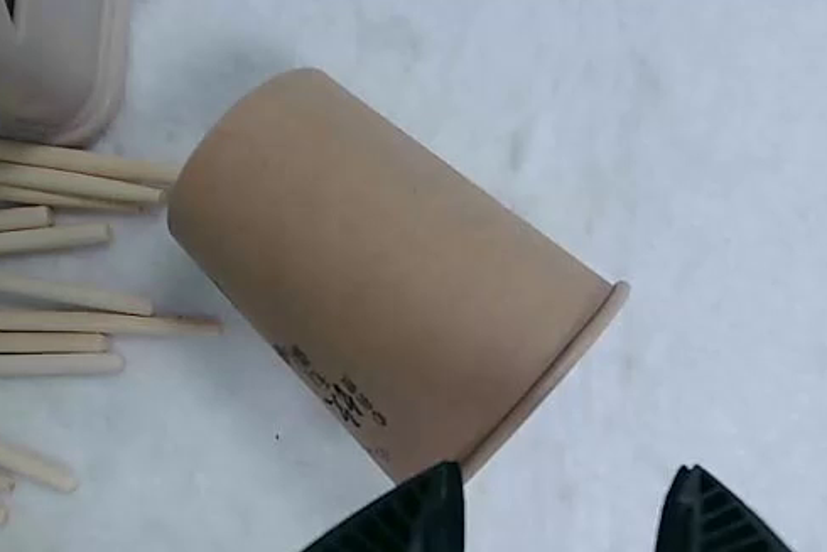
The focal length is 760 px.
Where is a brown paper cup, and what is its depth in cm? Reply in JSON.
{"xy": [427, 313], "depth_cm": 14.6}
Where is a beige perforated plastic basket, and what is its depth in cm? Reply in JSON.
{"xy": [41, 51], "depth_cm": 16.6}
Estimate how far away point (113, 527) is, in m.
0.221
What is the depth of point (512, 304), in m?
0.144
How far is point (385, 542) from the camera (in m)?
0.113
